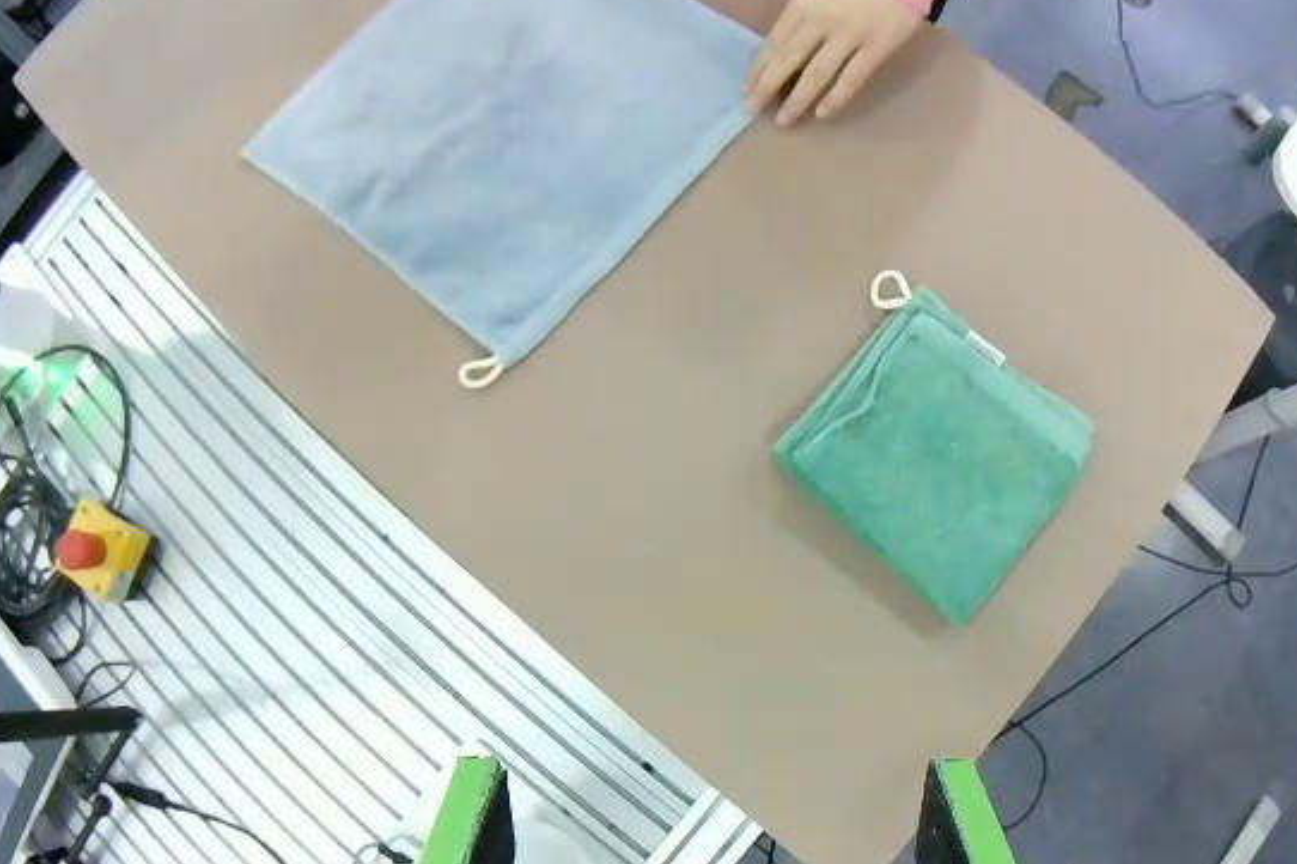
How wide should I open the fingers to get around the green towel located at (941, 453) in cm?
Answer:
Best guess: 17.6cm.
How far away does the green towel located at (941, 453) sit from the point where this was shot in cm?
Answer:
It's about 58.6cm away.
